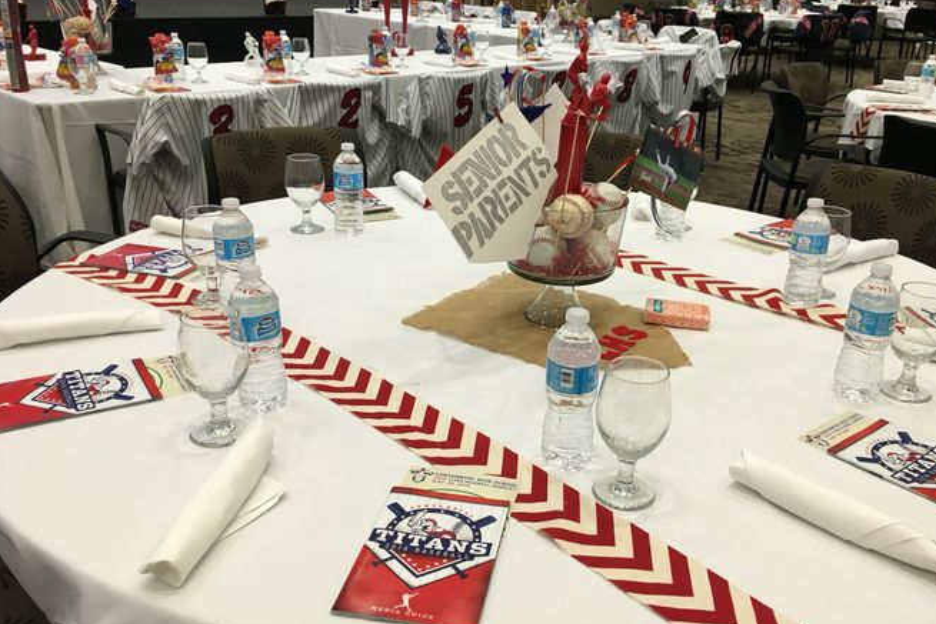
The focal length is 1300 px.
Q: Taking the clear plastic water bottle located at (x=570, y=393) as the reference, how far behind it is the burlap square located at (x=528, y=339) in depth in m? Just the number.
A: 0.33
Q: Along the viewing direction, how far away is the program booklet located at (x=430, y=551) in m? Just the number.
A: 1.35
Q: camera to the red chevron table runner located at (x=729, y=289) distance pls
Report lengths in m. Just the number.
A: 2.06
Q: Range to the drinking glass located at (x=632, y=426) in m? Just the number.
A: 1.42
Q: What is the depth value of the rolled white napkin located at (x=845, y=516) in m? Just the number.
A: 1.38
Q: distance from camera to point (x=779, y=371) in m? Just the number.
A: 1.76
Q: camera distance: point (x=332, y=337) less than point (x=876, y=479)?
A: No
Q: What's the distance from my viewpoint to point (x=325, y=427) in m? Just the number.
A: 1.57
